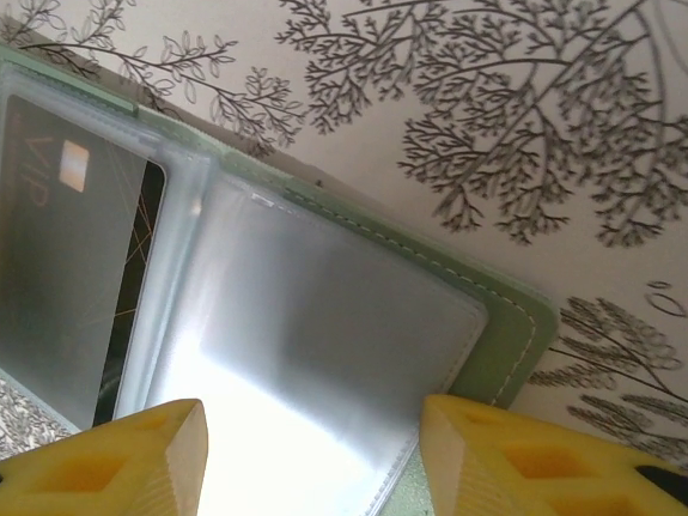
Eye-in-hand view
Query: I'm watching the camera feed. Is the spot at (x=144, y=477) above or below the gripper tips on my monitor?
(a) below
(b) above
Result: (a)
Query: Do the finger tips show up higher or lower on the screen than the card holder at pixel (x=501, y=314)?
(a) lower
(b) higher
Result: (a)
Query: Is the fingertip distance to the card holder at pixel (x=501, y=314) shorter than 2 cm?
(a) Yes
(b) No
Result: (b)
